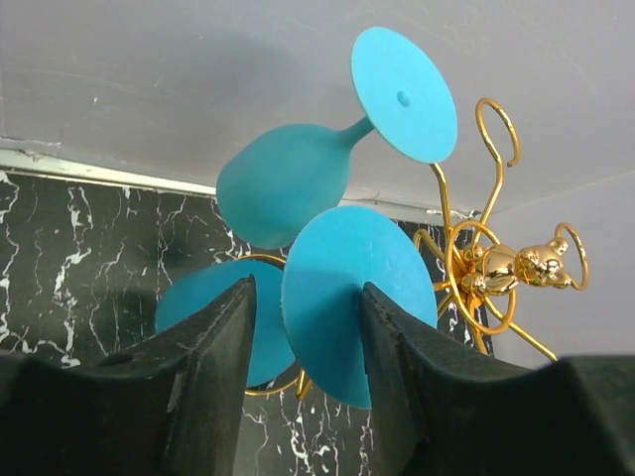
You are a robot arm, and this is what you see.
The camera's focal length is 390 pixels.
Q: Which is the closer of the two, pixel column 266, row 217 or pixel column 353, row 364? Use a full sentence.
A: In this photo, of pixel column 266, row 217 and pixel column 353, row 364, the one closer to the camera is pixel column 353, row 364.
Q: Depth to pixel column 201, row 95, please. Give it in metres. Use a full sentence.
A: The estimated depth of pixel column 201, row 95 from the camera is 0.328m.
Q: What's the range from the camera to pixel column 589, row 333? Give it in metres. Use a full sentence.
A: The camera sees pixel column 589, row 333 at a depth of 0.618m.
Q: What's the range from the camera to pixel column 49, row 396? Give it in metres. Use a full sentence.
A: The picture puts pixel column 49, row 396 at a depth of 0.039m.
